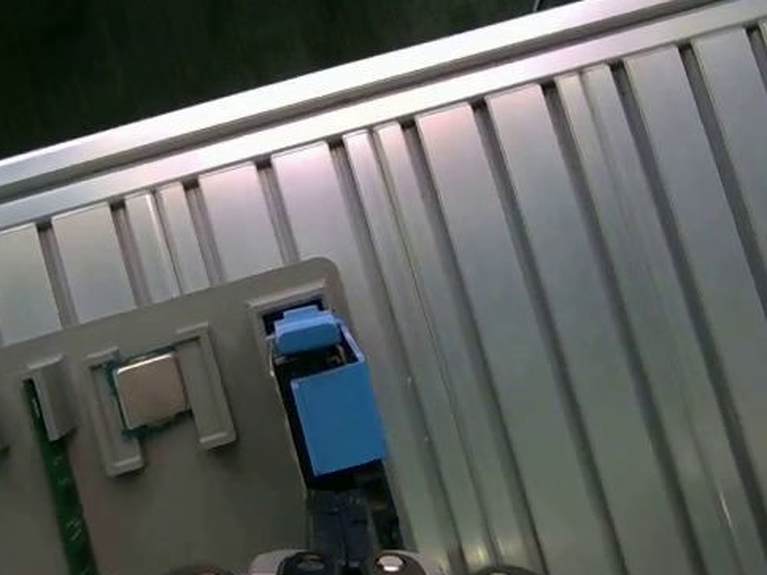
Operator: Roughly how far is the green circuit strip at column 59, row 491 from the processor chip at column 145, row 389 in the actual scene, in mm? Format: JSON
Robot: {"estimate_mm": 60}
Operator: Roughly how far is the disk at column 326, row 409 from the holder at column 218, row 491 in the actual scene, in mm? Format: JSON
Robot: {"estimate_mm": 172}
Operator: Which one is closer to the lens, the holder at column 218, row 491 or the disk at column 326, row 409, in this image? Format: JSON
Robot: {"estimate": "disk"}
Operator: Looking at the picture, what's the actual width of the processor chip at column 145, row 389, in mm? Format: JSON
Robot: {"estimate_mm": 30}
